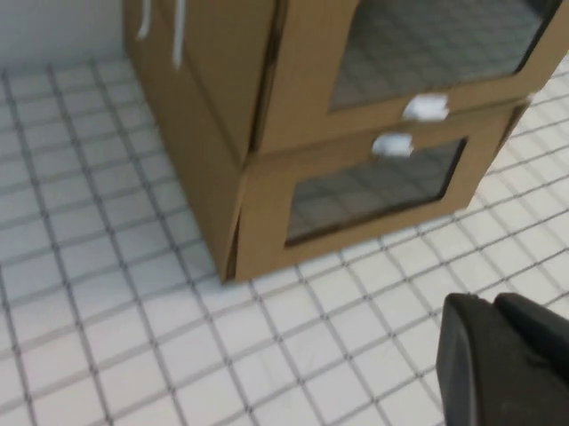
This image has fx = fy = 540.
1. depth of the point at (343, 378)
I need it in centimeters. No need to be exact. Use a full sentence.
The point at (343, 378) sits 44 cm from the camera.
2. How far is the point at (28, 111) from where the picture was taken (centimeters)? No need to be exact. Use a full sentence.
The point at (28, 111) appears at a camera distance of 56 cm.
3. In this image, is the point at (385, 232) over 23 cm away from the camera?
Yes
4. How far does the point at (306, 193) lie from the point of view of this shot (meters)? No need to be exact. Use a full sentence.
The distance between the lens and the point at (306, 193) is 0.43 m.
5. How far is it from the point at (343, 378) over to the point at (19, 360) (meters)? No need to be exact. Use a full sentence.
The actual distance between the point at (343, 378) and the point at (19, 360) is close to 0.25 m.
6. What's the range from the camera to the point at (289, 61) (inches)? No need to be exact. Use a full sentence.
From the viewpoint of this photo, the point at (289, 61) is 12 in away.
